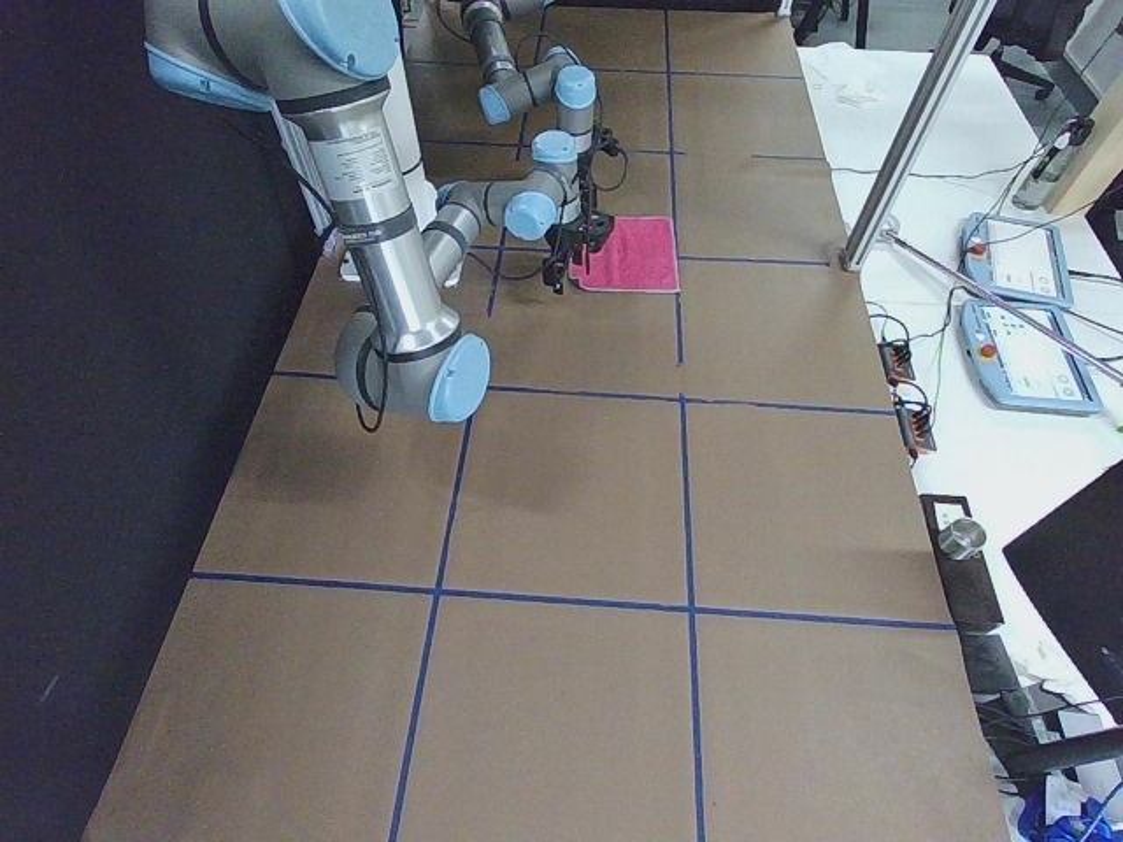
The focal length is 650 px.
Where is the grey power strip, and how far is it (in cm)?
(1036, 186), 167.0 cm
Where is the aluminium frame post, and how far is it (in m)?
(960, 28), 1.024 m
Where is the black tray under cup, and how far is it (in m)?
(972, 597), 1.055 m
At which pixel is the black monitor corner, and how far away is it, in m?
(1069, 562), 0.890 m
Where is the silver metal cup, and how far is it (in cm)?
(962, 537), 108.3 cm
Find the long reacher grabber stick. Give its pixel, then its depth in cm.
(1062, 342), 141.0 cm
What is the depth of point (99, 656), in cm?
98.6
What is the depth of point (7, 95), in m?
0.701
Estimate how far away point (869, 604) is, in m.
1.008
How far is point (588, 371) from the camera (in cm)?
127.0
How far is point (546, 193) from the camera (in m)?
1.059
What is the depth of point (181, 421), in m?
1.133
